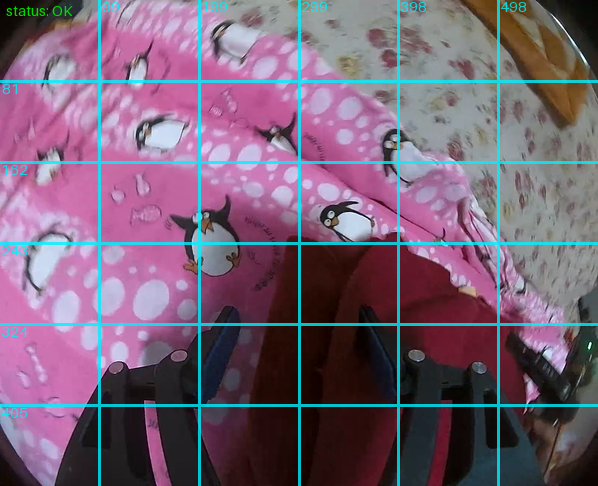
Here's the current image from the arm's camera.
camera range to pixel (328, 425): 8 cm
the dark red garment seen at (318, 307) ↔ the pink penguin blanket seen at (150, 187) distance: 14 cm
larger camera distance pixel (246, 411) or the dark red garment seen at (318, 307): The dark red garment seen at (318, 307)
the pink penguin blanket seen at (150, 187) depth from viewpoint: 13 cm
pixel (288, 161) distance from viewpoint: 19 cm
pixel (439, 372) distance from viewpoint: 6 cm
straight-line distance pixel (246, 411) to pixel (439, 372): 9 cm
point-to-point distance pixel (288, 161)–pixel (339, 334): 15 cm
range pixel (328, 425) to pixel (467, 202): 23 cm
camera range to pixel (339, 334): 11 cm
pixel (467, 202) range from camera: 19 cm
